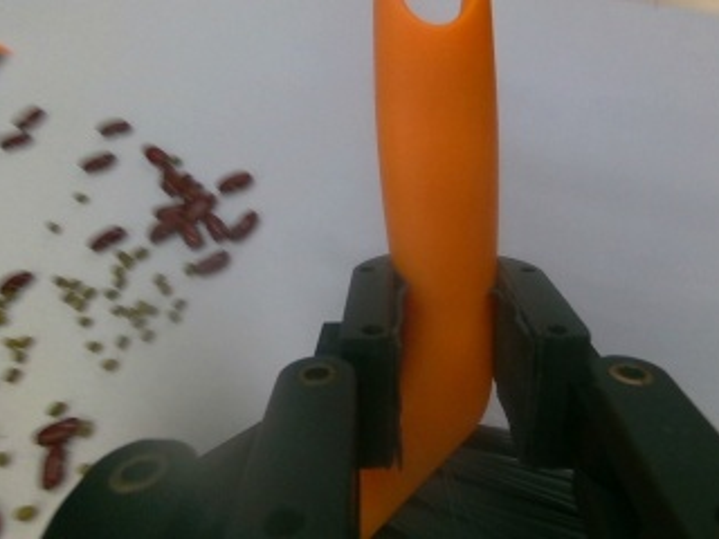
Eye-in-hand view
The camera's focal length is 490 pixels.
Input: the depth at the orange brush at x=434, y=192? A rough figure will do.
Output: 86mm
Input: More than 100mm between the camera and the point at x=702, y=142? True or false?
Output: True
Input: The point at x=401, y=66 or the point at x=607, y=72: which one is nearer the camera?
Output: The point at x=401, y=66
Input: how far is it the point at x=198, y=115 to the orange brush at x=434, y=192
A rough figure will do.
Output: 212mm
